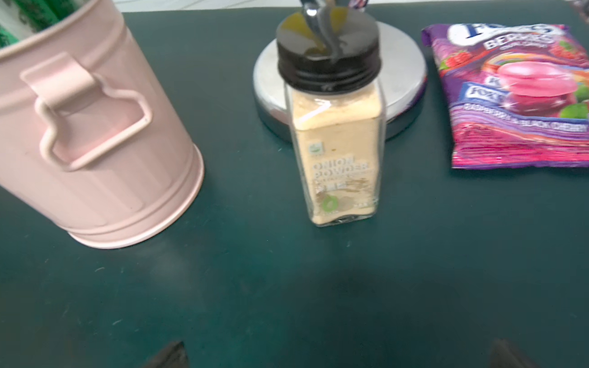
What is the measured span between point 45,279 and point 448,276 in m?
0.245

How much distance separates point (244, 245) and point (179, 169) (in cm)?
6.7

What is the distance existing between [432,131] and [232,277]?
0.185m

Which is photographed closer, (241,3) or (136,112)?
(136,112)

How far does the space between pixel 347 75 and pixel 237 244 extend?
122 millimetres

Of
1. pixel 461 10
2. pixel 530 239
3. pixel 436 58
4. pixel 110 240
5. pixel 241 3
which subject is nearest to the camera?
pixel 530 239

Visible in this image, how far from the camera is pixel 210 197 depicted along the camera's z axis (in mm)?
228

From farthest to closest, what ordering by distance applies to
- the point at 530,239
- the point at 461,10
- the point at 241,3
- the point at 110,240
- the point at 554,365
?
the point at 241,3
the point at 461,10
the point at 110,240
the point at 530,239
the point at 554,365

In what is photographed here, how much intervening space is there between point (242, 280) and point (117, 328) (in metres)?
0.070

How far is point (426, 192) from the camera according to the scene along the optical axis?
20.8cm

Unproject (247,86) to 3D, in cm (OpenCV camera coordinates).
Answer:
(-4.3, -8.7, 30.0)

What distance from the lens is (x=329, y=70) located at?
5.20 inches

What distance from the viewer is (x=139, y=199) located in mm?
202

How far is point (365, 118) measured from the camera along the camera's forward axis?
0.144 metres

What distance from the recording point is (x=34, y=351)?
17.9 centimetres

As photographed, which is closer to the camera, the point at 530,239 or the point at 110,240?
the point at 530,239

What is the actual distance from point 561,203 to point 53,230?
0.348 metres

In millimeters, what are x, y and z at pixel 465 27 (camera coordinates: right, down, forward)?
(166, -141, 278)

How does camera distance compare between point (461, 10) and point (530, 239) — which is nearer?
point (530, 239)

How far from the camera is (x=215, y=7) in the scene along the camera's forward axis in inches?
16.03

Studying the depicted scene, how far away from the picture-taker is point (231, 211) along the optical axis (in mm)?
218

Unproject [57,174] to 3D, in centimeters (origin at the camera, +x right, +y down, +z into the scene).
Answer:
(-11.9, -0.4, 17.1)

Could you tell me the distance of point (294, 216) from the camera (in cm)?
20.9
